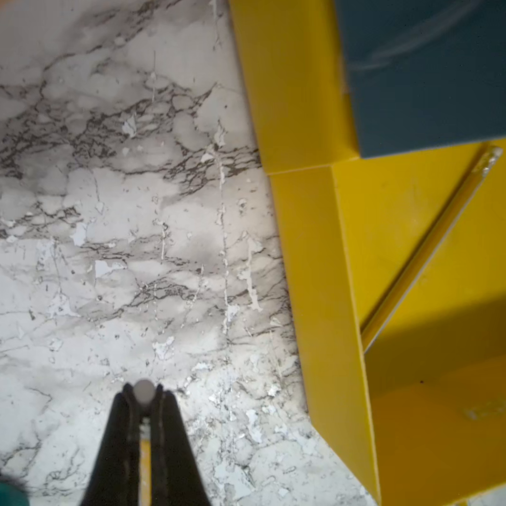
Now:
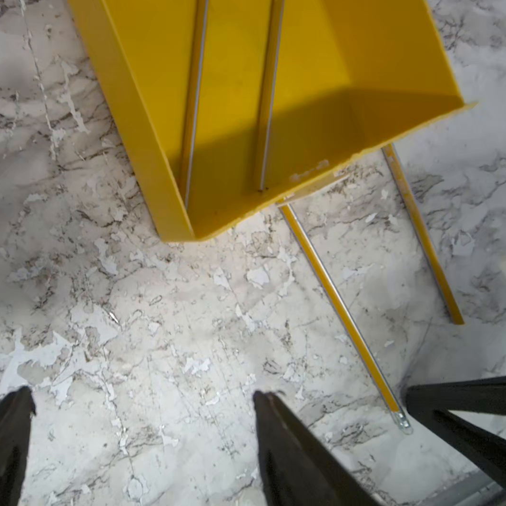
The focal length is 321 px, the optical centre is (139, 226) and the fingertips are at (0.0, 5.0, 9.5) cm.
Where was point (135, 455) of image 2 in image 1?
out of view
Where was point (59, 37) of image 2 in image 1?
[250, 213]
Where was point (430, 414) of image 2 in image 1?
out of view
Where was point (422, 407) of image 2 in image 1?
out of view
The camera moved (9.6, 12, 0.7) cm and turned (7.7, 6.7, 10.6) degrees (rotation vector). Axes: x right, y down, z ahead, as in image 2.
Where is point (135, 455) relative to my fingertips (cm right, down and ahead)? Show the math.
Match in image 1: out of view, so can't triangulate
Depth ≈ 19.0 cm
Right of the camera ≈ -0.2 cm
Down from the camera ≈ 12.7 cm
Offset = (right, down, depth) − fingertips = (-0.2, 12.7, 19.0) − (0.0, 5.0, 9.5) = (-0.2, 7.7, 9.5) cm
Between the fingers? no
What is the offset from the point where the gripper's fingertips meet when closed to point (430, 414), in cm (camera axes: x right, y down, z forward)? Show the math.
Match in image 1: out of view, so can't triangulate
Depth ≈ 20.5 cm
Right of the camera ≈ 18.6 cm
Down from the camera ≈ 11.3 cm
Offset = (right, down, depth) − fingertips = (18.6, 11.3, 20.5) − (0.0, 5.0, 9.5) = (18.6, 6.3, 11.0) cm
Between the fingers? no
